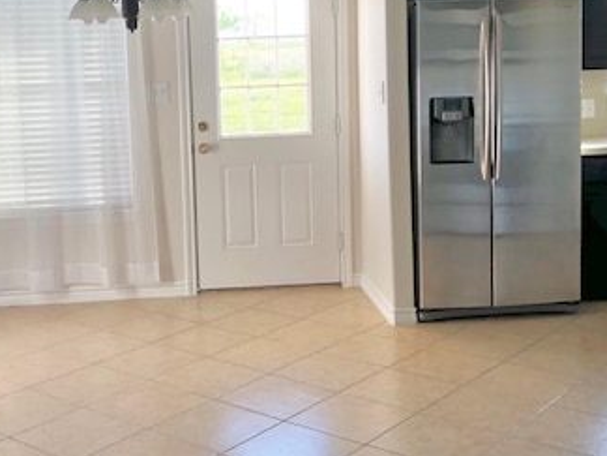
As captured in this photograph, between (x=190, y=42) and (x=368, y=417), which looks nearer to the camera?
(x=368, y=417)

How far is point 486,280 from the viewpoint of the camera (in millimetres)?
4794

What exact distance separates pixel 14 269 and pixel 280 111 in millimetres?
1919

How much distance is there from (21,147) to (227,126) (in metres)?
1.27

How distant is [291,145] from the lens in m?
5.30

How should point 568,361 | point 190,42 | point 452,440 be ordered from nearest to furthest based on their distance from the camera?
point 452,440
point 568,361
point 190,42

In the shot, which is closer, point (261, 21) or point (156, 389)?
point (156, 389)

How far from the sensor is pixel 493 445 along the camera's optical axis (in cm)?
335

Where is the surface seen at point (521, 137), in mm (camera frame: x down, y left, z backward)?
(-495, -1175, -4685)

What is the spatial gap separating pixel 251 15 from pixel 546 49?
1728 millimetres

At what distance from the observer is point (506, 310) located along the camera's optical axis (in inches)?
194

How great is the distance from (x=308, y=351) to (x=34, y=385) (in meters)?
1.35

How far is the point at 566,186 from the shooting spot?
4805 mm

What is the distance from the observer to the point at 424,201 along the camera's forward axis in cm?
464

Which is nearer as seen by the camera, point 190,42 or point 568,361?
point 568,361

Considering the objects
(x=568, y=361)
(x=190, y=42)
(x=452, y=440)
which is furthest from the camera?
(x=190, y=42)

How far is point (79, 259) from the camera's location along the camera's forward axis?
513 cm

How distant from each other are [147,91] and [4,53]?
2.86ft

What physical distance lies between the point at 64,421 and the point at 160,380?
56cm

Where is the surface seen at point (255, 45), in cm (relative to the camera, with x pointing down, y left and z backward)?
(-113, 30, -517)

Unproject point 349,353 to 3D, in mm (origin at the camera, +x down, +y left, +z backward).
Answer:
(617, -220, -4334)

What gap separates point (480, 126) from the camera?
4601 mm

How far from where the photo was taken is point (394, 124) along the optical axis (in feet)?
14.9
